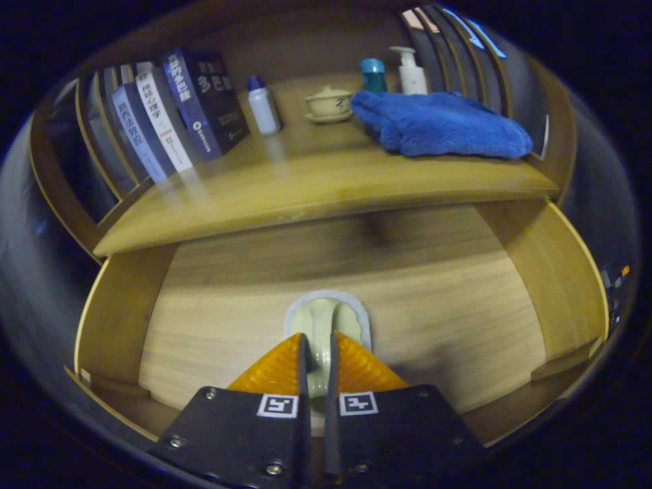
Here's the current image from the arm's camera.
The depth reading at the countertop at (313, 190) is 6.4 in.
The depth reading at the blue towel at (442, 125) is 5.7 in.
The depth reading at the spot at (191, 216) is 6.6 in.
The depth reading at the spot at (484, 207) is 9.9 in.
